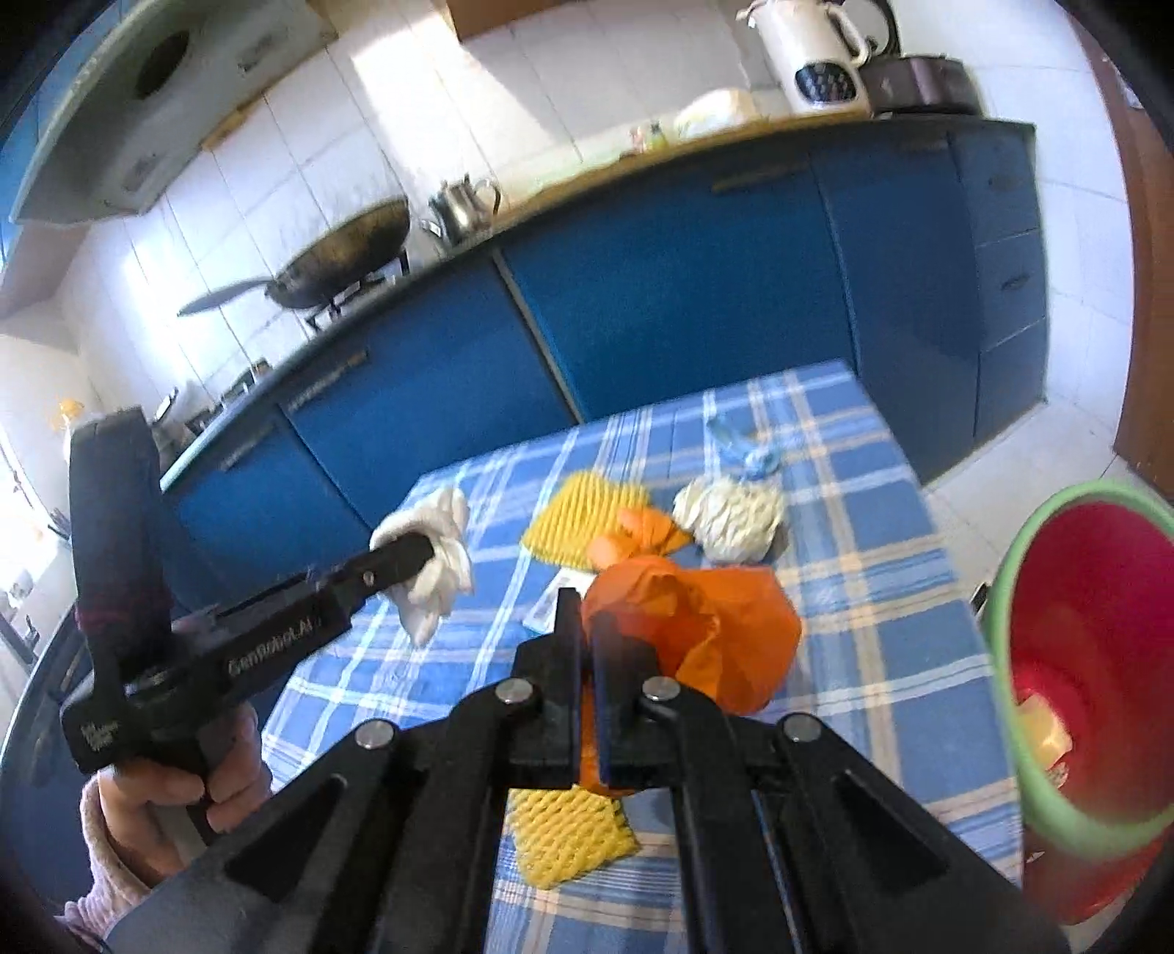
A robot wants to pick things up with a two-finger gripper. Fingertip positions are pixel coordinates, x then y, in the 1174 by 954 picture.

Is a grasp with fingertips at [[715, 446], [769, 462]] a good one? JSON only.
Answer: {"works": false, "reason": "too_narrow"}

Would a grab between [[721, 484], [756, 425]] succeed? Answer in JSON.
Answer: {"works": false, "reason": "slips"}

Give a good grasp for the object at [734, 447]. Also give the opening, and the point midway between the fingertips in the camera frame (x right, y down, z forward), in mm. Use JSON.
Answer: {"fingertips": [[707, 438], [783, 468]], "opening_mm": 87, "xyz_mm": [127, -27, 345]}

